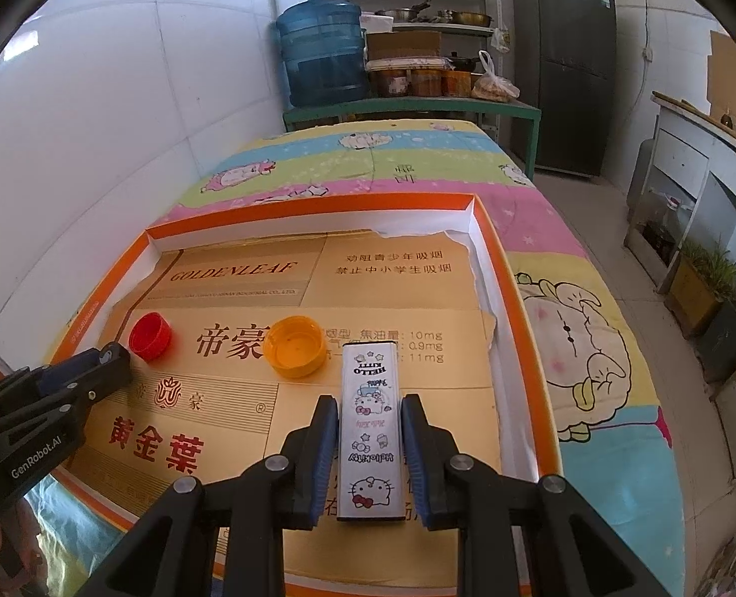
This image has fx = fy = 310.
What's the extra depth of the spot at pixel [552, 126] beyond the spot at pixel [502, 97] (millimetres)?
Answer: It's 673 mm farther away.
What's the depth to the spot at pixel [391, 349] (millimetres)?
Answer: Roughly 136 mm from the viewpoint.
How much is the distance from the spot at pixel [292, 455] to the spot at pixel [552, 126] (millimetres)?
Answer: Around 2102 mm, point to point.
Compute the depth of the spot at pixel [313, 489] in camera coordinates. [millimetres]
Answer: The camera is 69 mm from the spot at pixel [313, 489].
